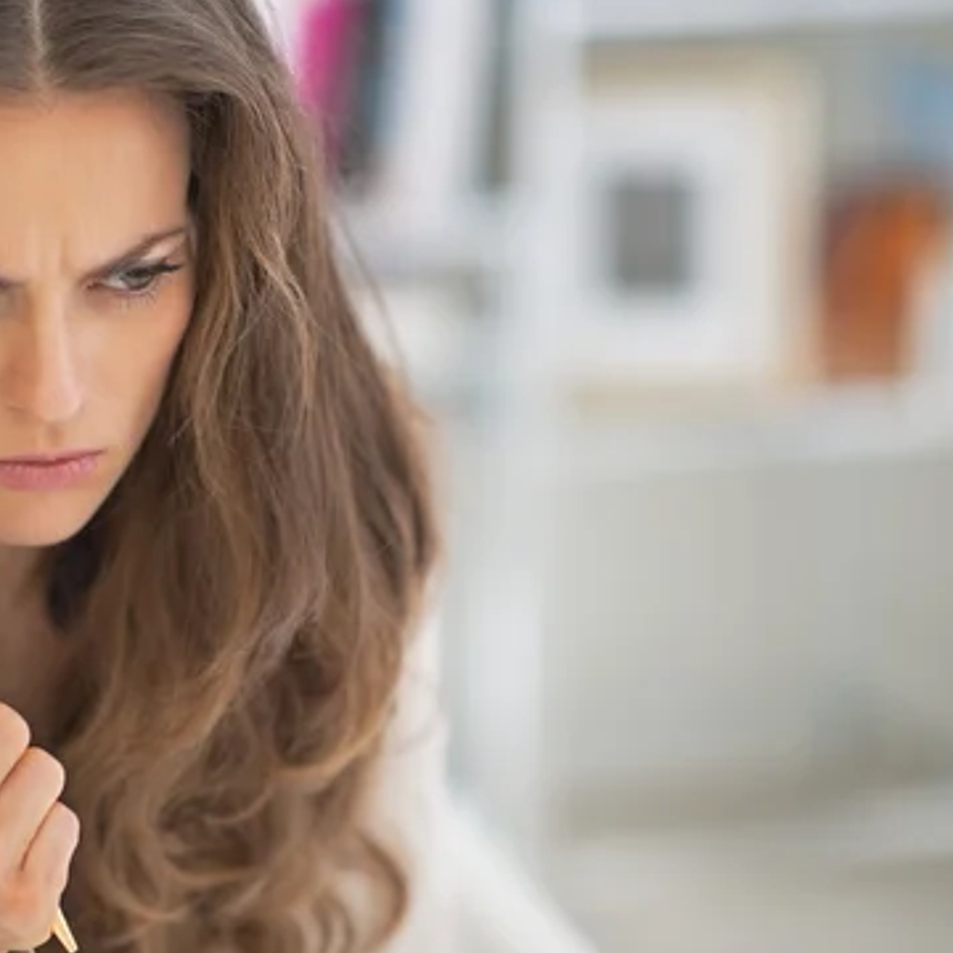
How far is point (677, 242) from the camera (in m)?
2.584
